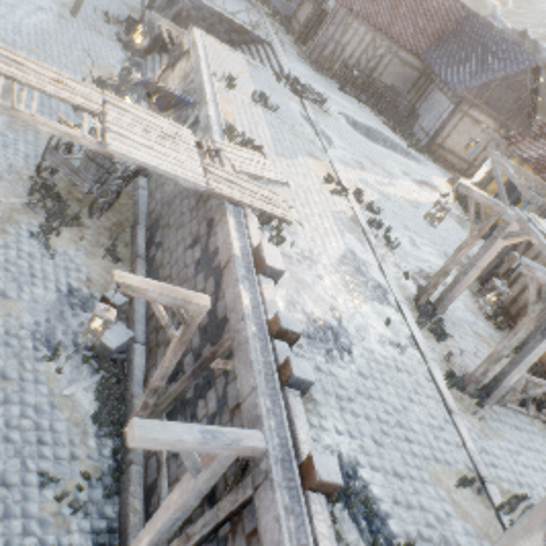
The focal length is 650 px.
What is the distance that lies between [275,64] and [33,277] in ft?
51.0

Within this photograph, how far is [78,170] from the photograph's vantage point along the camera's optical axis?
15.4m

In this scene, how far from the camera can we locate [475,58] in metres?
27.6

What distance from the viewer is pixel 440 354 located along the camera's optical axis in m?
13.6

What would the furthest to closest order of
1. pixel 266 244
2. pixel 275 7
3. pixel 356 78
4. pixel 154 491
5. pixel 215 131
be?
pixel 275 7, pixel 356 78, pixel 215 131, pixel 266 244, pixel 154 491

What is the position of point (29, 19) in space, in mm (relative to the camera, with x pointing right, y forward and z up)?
(-8717, 23754, 9300)

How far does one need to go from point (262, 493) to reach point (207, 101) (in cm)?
1161

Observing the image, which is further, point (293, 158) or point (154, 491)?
point (293, 158)

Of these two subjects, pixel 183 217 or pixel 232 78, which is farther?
pixel 232 78

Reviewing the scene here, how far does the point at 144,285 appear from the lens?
985 centimetres

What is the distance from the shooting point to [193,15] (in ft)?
87.6

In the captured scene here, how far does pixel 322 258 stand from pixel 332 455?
545 centimetres

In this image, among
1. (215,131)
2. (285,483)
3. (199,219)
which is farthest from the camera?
(215,131)

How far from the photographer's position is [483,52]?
27.9 m

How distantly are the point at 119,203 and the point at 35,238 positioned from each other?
3410 millimetres

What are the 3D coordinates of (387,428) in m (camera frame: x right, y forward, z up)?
(1.85, 10.51, -2.40)

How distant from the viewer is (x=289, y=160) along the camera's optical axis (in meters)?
17.5

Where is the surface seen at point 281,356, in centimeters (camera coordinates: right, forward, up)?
(16, 1009, -121)

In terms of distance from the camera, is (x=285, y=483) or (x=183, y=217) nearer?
(x=285, y=483)

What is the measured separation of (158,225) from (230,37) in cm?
1447

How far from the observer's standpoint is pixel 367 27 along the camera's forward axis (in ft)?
93.4

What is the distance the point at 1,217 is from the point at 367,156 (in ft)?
40.3

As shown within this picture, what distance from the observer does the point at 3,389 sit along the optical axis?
11439mm
